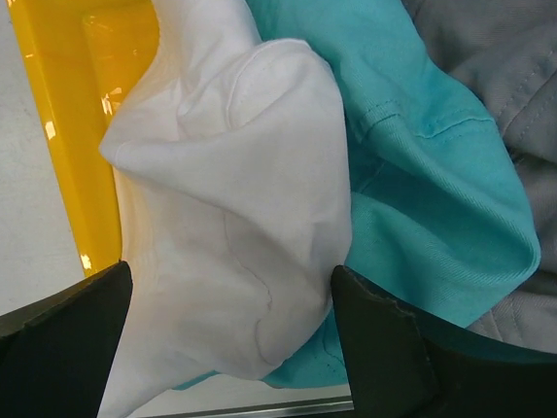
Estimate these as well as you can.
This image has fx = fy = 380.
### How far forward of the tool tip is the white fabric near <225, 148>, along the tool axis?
I'd say 1.2 in.

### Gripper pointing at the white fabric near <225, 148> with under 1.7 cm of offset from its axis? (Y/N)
N

